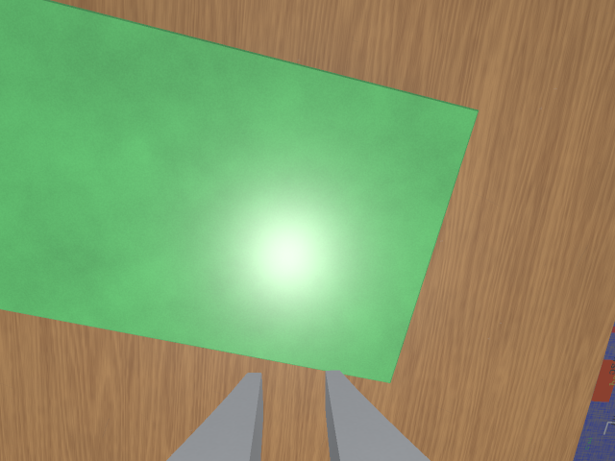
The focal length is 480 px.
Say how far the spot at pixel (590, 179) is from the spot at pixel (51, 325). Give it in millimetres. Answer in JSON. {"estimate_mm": 391}
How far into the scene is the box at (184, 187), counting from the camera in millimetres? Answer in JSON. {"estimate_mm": 227}
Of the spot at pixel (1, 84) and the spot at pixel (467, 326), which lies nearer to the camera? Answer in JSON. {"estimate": "spot at pixel (1, 84)"}
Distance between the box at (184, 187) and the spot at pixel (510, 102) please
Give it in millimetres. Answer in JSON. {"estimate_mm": 220}
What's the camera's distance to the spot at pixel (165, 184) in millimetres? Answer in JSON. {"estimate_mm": 226}
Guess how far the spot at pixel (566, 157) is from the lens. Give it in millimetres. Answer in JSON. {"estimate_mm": 325}
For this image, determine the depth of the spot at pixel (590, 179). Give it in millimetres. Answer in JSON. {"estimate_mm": 330}
